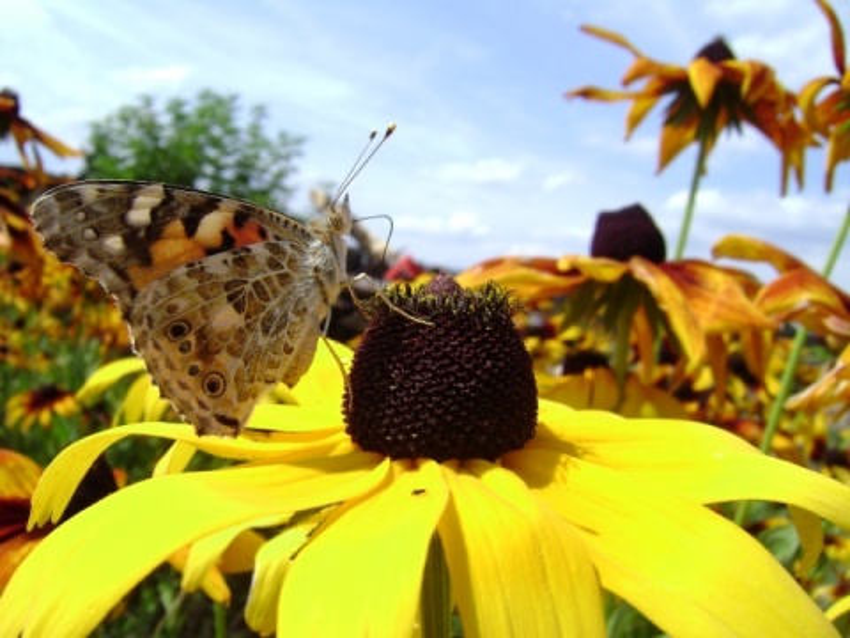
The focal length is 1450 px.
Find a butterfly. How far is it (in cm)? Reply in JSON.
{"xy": [202, 286], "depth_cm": 15.9}
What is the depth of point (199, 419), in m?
0.15
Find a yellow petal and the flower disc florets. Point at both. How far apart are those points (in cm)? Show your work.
Yellow petal: pixel (215, 445), depth: about 14.3 cm
Flower disc florets: pixel (441, 376), depth: about 14.1 cm
Gap in the image plane: about 2.3 cm
Depth gap = 14.3 - 14.1 = 0.2 cm
Straight-line distance = sqrt(gap in the image plane^2 + depth gap^2) = sqrt(2.3^2 + 0.2^2) = 2.3 cm
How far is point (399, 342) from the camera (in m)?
0.14
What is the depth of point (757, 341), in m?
0.21
